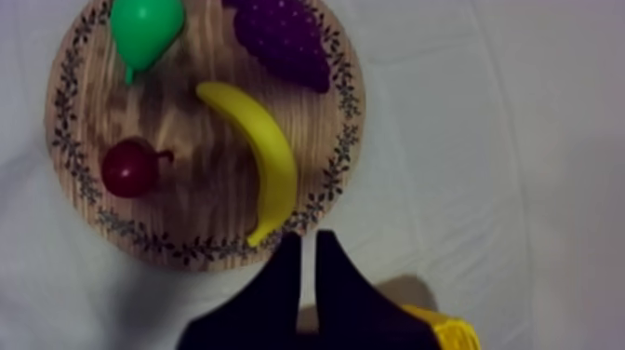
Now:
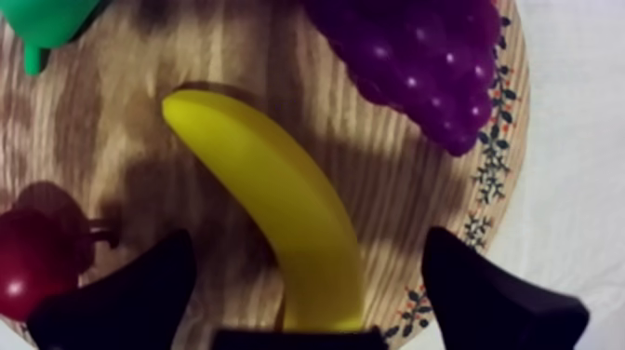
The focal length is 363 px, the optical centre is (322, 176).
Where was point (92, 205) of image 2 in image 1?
[159, 144]
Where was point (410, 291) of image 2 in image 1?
[323, 170]
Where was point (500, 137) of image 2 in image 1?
[348, 85]
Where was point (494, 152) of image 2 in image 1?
[346, 92]
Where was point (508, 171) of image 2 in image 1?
[358, 101]
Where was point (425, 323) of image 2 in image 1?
[339, 190]
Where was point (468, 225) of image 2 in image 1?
[344, 130]
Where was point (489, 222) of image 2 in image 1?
[356, 127]
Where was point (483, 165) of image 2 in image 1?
[342, 99]
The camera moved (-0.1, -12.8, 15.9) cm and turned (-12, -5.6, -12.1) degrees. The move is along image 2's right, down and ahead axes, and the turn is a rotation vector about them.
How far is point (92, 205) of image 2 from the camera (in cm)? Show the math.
Same point in image 1: (159, 144)
Lens distortion: too large to triangulate
Depth by eye: about 13.1 cm
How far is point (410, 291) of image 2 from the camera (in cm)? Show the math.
Same point in image 1: (323, 170)
Lens distortion: too large to triangulate
Depth by eye: about 16.8 cm
